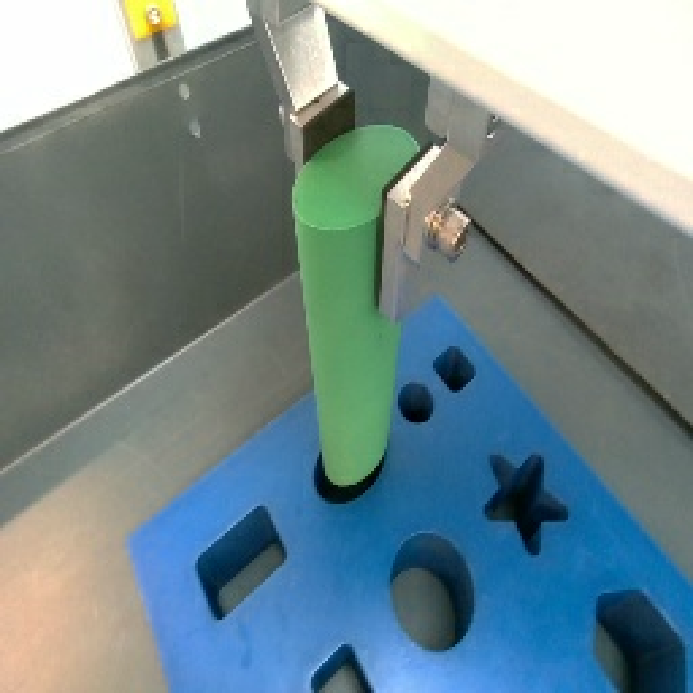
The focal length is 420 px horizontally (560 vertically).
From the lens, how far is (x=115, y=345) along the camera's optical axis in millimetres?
319

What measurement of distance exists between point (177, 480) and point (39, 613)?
0.097 meters

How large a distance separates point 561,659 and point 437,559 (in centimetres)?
7.1

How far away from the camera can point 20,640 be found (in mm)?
253

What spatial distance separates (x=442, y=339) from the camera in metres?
0.286

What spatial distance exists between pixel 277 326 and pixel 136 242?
11.8 centimetres

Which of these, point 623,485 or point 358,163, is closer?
point 358,163

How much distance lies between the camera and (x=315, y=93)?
0.127m

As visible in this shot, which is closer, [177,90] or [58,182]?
[58,182]

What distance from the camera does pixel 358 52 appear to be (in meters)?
0.343

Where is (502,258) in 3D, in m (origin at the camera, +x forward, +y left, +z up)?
(0.392, -0.152, 0.061)

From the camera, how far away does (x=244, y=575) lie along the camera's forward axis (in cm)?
26.4

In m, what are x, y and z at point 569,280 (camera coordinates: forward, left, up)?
(0.352, -0.194, 0.042)

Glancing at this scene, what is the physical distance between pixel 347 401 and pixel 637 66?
0.128m

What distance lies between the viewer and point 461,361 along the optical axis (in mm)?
285

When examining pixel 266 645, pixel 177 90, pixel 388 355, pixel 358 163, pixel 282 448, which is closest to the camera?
pixel 358 163

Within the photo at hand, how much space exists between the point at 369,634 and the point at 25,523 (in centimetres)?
24.3

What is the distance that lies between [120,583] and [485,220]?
37.1cm

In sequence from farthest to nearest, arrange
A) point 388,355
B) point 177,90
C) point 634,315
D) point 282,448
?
1. point 634,315
2. point 177,90
3. point 282,448
4. point 388,355

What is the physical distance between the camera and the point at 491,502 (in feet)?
0.803

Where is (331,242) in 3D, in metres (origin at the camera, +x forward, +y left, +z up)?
(0.118, 0.002, 0.022)

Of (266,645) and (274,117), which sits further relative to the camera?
(274,117)

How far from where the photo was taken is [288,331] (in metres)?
0.358
